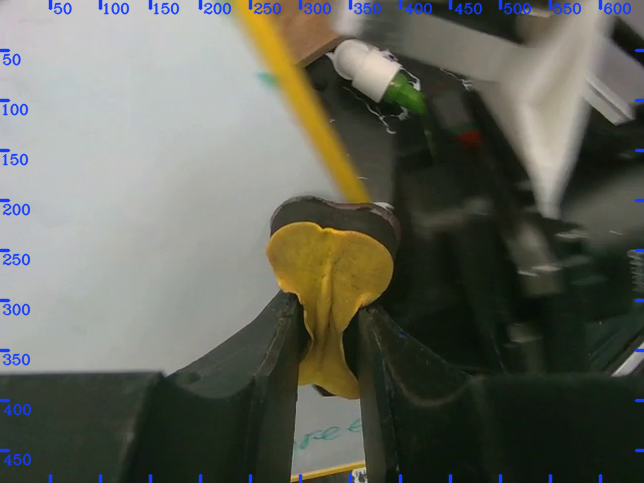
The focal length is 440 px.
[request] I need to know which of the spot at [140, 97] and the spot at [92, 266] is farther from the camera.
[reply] spot at [92, 266]
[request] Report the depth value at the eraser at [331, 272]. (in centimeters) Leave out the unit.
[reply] 11.6
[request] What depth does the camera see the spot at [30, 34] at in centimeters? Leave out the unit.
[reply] 9.7
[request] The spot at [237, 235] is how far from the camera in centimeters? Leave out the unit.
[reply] 13.6
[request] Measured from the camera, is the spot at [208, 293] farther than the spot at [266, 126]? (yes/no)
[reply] Yes
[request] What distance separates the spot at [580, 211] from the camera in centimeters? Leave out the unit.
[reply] 11.4
